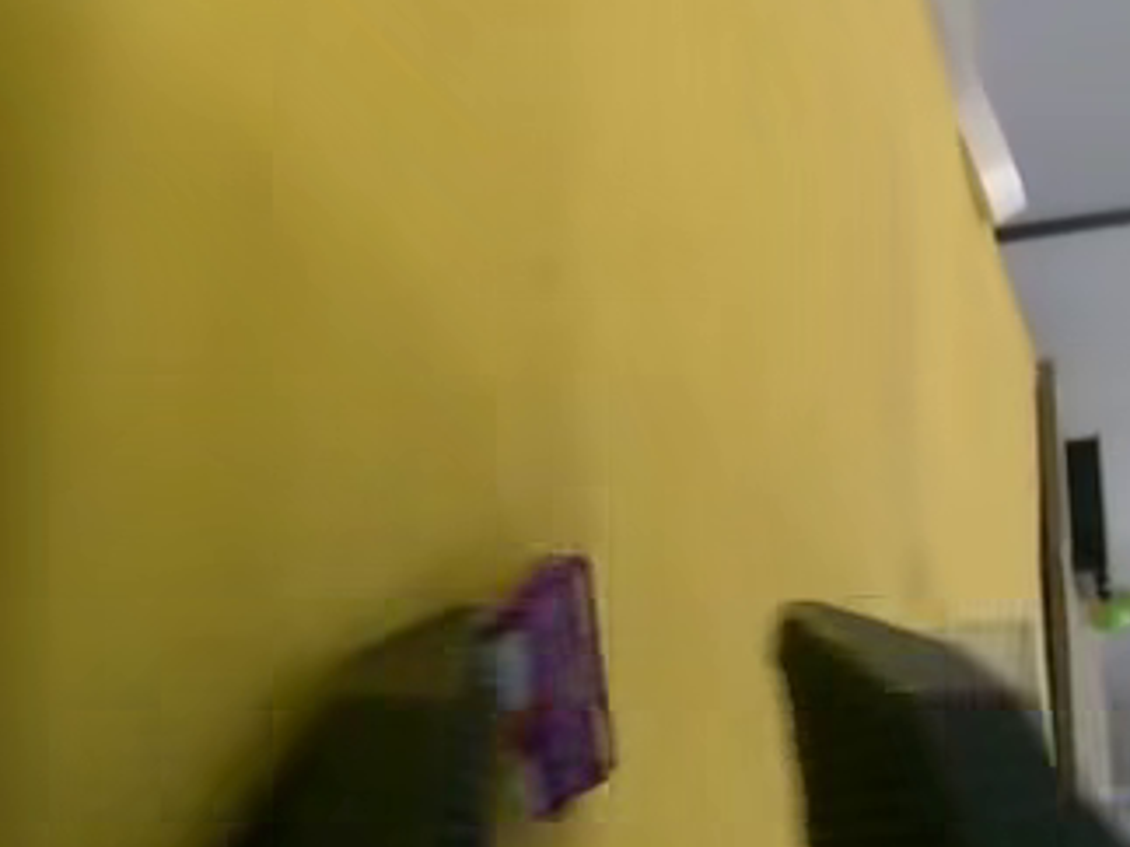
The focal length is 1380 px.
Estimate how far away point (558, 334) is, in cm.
13.6
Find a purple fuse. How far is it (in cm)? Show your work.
Pixel: (547, 663)
Opposite edges: (533, 571), (566, 803)
Apparent size = √((566 − 533)² + (803 − 571)²) = 234 px
Actual size ≈ 1.9 cm
Depth = focal length × actual size ÷ apparent size = 1380 × 1.9 ÷ 234 = 11.2 cm
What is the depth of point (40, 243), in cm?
7.3
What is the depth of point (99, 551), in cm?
7.4
